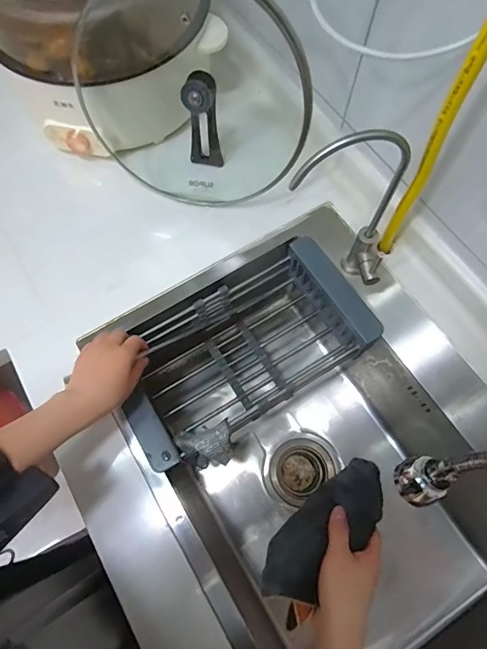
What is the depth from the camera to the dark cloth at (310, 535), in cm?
45.8
